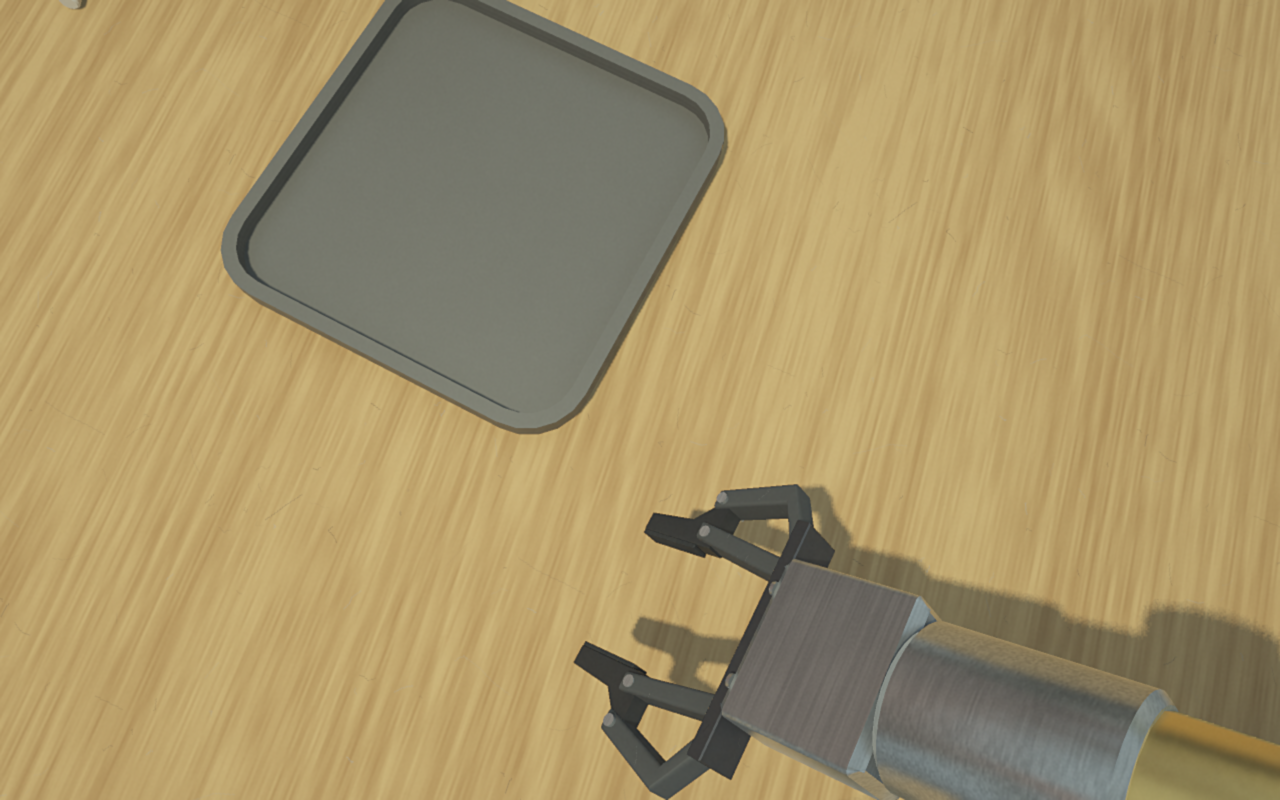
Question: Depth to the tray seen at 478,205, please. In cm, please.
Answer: 49.9 centimeters

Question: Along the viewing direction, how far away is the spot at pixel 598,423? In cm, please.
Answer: 47.0 centimeters

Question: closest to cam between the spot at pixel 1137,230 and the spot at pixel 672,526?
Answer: the spot at pixel 672,526

